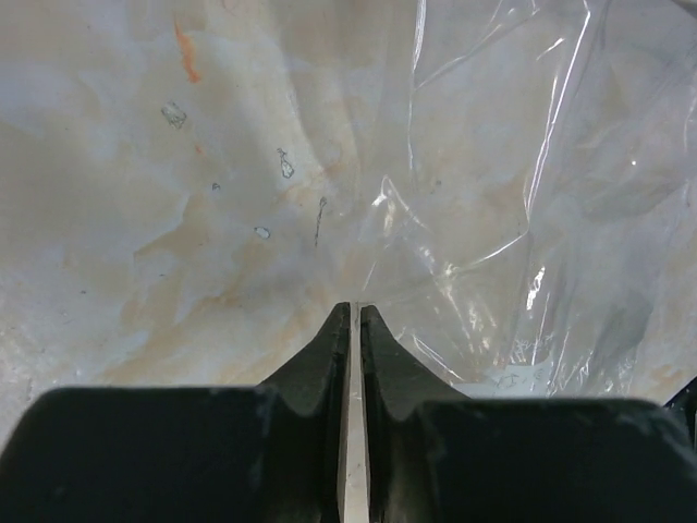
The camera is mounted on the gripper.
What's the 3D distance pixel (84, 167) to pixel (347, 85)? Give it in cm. 8.8
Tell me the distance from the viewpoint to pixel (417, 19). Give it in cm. 15.4
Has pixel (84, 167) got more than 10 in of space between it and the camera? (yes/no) No.
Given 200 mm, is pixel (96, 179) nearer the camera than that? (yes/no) Yes.
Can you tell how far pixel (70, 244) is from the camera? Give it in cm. 12.6
